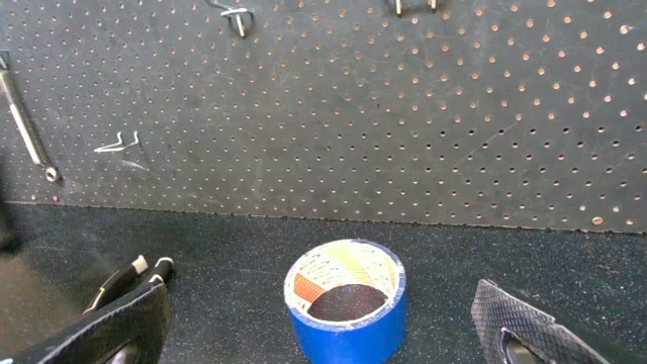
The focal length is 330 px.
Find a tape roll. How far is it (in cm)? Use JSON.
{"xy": [347, 262], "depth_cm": 28.1}
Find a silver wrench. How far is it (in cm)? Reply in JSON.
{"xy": [51, 172], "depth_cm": 53.3}
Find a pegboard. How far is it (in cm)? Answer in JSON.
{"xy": [450, 115], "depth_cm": 30.7}
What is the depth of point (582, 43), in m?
0.252
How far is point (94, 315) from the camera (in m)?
0.070
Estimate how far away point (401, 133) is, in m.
0.331
